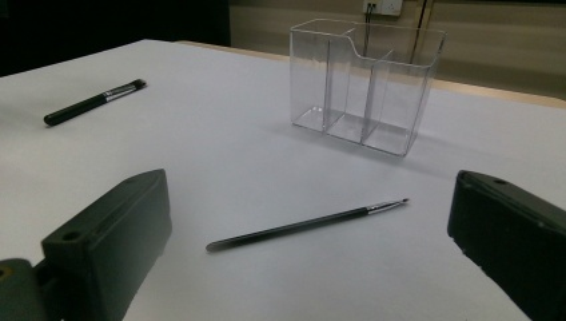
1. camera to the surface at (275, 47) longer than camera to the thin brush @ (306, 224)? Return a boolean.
True
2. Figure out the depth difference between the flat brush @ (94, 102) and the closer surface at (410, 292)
Roughly 0.204 meters.
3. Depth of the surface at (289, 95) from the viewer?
That's 0.388 meters.
